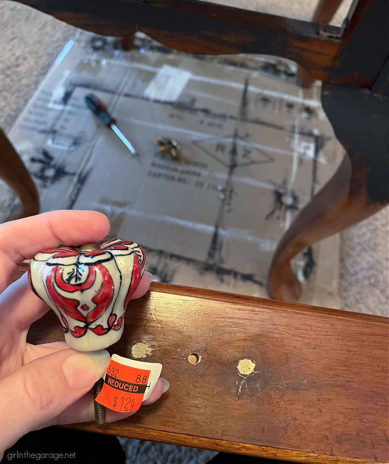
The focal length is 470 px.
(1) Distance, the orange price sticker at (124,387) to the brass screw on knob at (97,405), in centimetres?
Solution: 1.1 cm
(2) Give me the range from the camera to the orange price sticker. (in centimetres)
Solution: 17.2 cm
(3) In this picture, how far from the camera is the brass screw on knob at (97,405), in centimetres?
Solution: 17.1 cm
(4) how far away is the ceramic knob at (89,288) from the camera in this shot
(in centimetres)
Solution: 15.6 cm
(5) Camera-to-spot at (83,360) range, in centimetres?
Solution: 16.9 cm
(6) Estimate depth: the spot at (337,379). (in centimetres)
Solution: 18.4 cm
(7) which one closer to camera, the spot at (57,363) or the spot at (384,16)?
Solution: the spot at (57,363)
